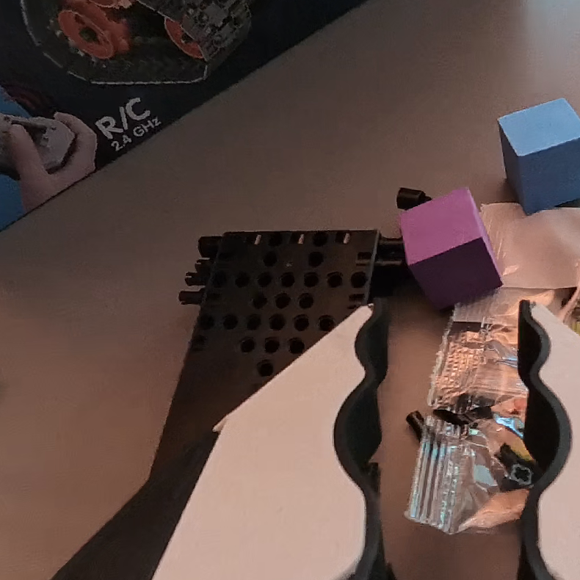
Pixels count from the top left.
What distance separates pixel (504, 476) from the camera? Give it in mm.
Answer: Estimated at 159mm.
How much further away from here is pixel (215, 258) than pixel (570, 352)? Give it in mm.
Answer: Close to 119mm.
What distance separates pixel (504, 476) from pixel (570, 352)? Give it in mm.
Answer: About 73mm, straight-line.
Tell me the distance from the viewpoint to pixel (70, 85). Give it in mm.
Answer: The depth is 275mm.
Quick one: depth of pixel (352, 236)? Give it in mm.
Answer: About 203mm.
